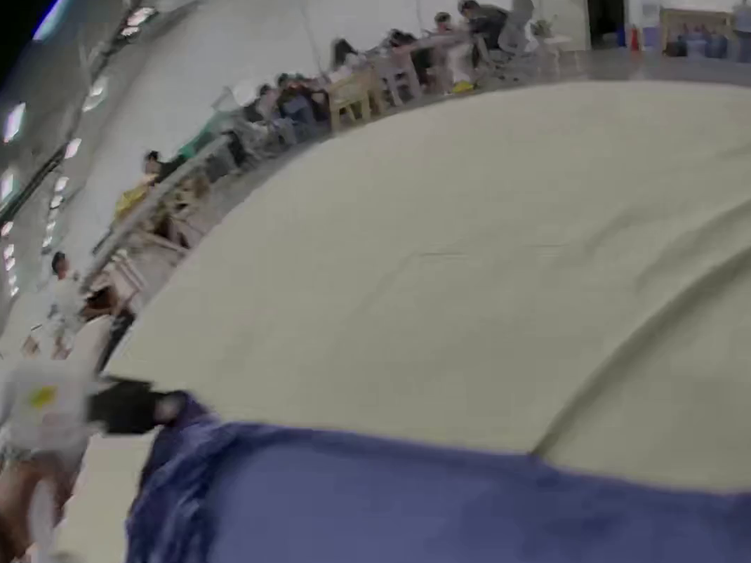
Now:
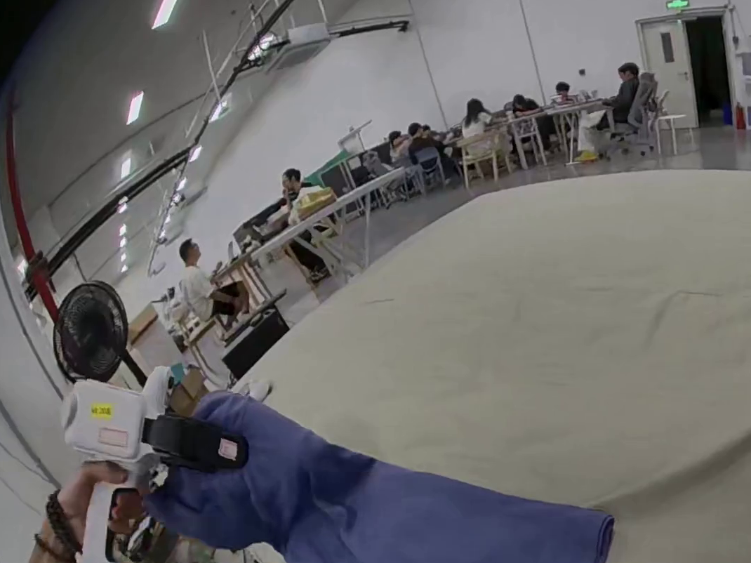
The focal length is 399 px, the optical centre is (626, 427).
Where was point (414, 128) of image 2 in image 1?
[283, 79]
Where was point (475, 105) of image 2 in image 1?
[342, 46]
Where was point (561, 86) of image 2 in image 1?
[441, 17]
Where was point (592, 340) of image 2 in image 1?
[288, 359]
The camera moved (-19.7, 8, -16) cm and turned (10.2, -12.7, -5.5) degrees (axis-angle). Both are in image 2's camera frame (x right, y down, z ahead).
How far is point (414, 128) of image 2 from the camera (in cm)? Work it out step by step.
Same point in image 1: (283, 79)
Lens distortion: too large to triangulate
Depth by eye: about 424.6 cm
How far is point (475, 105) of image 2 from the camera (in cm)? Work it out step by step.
Same point in image 1: (342, 46)
Lens distortion: too large to triangulate
Depth by eye: about 378.6 cm
